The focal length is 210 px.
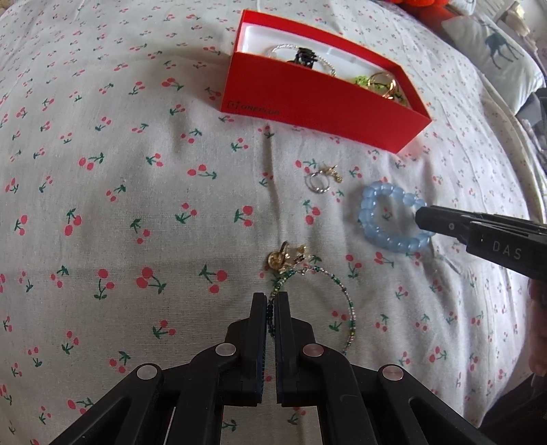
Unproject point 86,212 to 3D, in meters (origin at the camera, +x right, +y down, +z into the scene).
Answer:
(-0.116, -0.011, 0.123)

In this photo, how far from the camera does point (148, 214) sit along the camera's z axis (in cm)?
13.5

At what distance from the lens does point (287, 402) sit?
6.5 cm

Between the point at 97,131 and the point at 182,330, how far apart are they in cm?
15.1

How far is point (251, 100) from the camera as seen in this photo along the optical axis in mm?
172

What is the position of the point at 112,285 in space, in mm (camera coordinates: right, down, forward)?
(-90, 31, 117)

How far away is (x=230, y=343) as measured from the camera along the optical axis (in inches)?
3.34

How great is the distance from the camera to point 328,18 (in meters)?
0.29

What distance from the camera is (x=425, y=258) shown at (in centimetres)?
18.3

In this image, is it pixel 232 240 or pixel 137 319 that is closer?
pixel 137 319

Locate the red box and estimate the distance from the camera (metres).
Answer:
(321, 113), 0.185 metres

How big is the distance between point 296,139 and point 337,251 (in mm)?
92

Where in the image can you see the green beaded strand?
(345, 301)

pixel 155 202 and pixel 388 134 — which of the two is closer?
pixel 155 202

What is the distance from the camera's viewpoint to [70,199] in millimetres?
121

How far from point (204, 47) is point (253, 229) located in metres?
0.20

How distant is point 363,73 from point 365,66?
0.044 ft

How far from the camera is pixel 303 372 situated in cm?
7.1

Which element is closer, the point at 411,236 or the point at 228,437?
the point at 228,437
